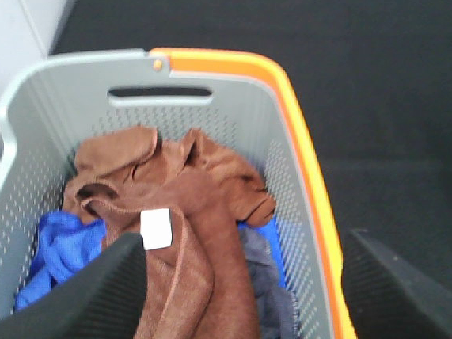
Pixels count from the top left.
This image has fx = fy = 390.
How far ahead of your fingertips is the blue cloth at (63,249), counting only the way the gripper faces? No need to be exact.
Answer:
roughly 8 inches
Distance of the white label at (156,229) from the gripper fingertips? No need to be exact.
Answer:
roughly 10 inches
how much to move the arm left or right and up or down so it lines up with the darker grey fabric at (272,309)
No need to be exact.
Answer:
1 inch right, then 7 inches down
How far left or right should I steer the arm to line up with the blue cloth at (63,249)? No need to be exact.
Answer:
6 inches left
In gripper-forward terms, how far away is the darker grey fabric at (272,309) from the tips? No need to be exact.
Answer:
roughly 7 inches
